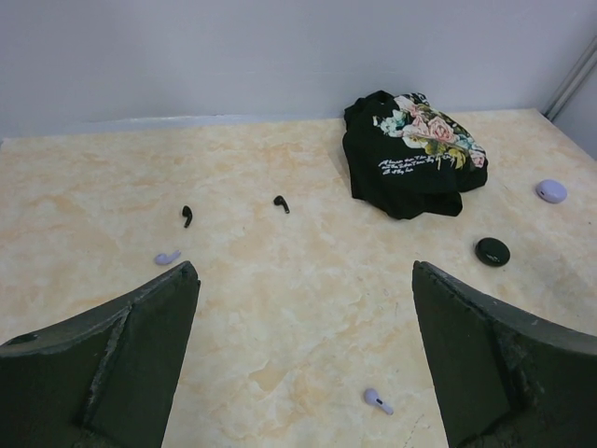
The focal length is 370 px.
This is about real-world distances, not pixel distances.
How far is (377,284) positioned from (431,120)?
1.125 ft

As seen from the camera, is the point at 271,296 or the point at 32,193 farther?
the point at 32,193

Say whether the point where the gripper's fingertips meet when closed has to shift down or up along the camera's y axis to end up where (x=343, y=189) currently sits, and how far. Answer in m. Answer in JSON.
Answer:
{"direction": "up", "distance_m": 0.076}

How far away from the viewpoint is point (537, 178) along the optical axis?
27.39 inches

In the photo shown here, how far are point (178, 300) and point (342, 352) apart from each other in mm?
334

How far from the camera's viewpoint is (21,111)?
0.574m

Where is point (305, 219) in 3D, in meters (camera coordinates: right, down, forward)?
(0.003, -0.007, 0.547)

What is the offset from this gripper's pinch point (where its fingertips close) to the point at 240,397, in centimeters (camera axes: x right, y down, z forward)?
(-6.7, 16.0, 22.8)

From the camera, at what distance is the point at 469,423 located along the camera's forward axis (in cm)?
9.8

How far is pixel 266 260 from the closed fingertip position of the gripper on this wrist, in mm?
347

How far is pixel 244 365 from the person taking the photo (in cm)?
39.9

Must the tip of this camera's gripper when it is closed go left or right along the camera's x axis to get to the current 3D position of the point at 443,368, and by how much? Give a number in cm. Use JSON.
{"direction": "right", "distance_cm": 4.4}

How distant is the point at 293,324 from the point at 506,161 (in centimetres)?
55.6

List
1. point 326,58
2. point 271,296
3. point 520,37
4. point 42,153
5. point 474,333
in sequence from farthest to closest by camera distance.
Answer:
point 520,37 > point 326,58 > point 42,153 > point 271,296 > point 474,333

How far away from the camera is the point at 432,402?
0.400 m

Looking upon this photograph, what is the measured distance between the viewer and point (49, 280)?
0.431 metres

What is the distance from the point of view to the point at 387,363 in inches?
16.61

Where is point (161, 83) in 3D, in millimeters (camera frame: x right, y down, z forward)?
(-237, -236, 606)

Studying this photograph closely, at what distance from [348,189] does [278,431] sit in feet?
1.222

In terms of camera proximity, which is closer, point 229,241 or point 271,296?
point 271,296

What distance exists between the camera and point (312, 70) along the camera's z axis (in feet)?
2.157

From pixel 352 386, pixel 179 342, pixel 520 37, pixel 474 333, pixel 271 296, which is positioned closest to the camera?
pixel 474 333

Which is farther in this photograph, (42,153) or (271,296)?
(42,153)

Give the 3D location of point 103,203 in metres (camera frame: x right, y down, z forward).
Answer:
(-0.285, -0.031, 0.515)

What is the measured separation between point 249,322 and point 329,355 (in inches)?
3.97

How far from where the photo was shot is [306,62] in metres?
0.643

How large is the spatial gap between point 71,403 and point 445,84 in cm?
84.2
